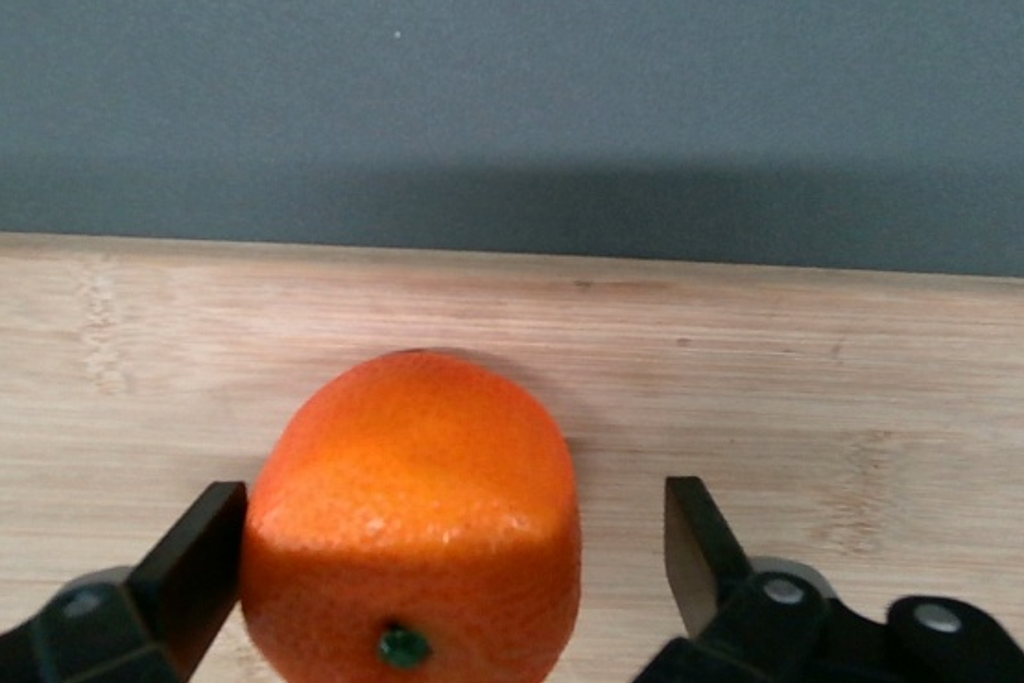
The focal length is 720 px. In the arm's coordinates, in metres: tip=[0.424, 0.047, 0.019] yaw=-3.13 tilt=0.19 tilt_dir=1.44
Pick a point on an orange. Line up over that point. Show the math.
Orange: at (412, 515)
Going straight down, the gripper lands at: (460, 525)
Error right in the picture ~ -0.004 m
Error up in the picture ~ 0.029 m
Picture right, in the arm's axes = (cos(yaw), sin(yaw)) = (cos(-3.13), sin(-3.13)) = (-1.000, -0.012)
Picture up, in the arm's axes = (-sin(yaw), cos(yaw)) = (0.012, -1.000)
Move = error right * picture right + error up * picture up = -0.004 * (-1.000, -0.012) + 0.029 * (0.012, -1.000) = (0.004, -0.029) m
New position = tip + move = (0.424, 0.047) + (0.004, -0.029) = (0.428, 0.018) m
Distance to move = sqrt(0.004**2 + (-0.029)**2) = 0.029 m
Already lined up (within 0.02 m)? 0.029 >= 0.02, so no
